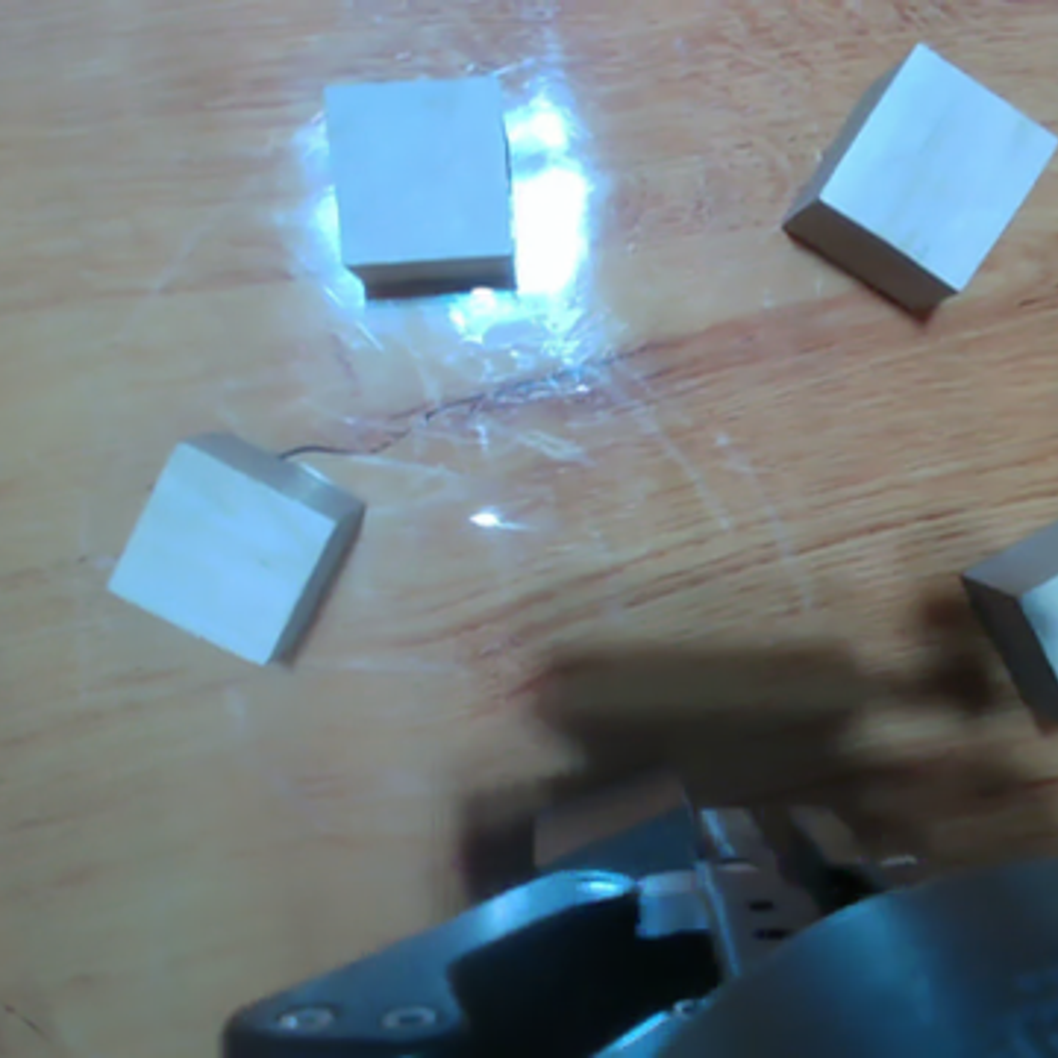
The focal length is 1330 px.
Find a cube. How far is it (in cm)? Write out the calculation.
Position in the image: (903, 207)
Endpoints: (858, 276), (983, 87)
Size in the image = sqrt((983 - 858)^2 + (276 - 87)^2) = 227 px
True size ≈ 6.3 cm
Distance = focal length * true size / size in the image = 1330 * 6.3 / 227 = 36.9 cm
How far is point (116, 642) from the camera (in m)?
0.426
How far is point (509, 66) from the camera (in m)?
0.413
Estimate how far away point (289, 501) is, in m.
0.374
